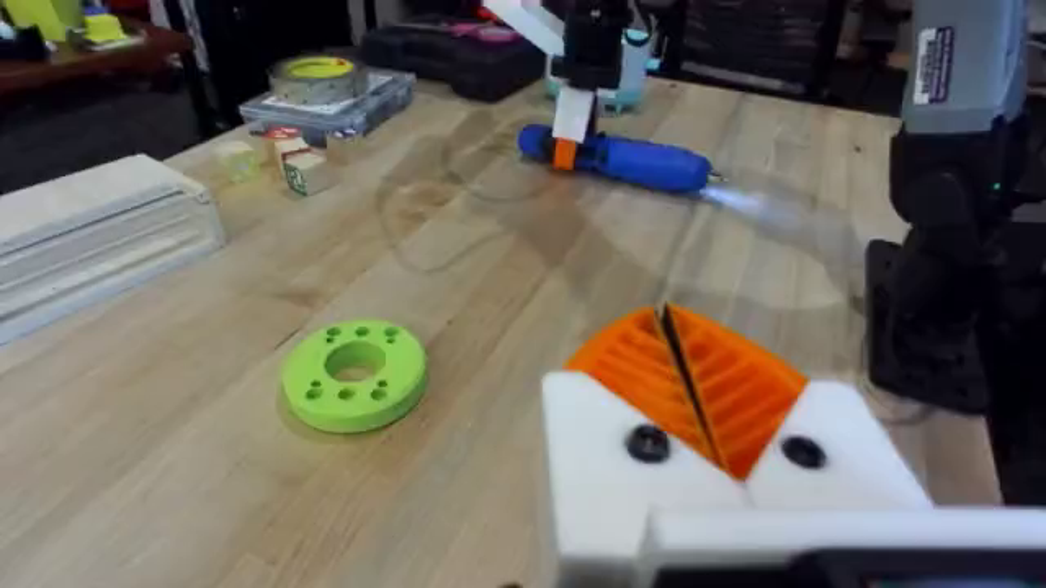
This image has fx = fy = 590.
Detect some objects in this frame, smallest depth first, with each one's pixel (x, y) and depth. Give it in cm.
1. green plastic ring: [368, 374]; 38.9 cm
2. white rectangular box: [75, 240]; 44.3 cm
3. small wooden block: [309, 173]; 57.7 cm
4. small wooden block: [241, 160]; 59.6 cm
5. small wooden block: [285, 149]; 60.0 cm
6. small wooden block: [270, 136]; 62.3 cm
7. small wooden block: [342, 147]; 63.3 cm
8. tape roll: [303, 80]; 67.1 cm
9. clear plastic container: [388, 93]; 73.4 cm
10. black plastic case: [474, 69]; 78.4 cm

